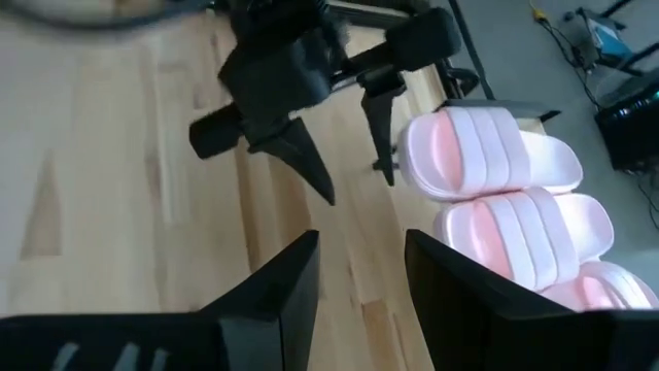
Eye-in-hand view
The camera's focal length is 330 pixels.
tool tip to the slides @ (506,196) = 10.2 inches
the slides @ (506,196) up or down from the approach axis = down
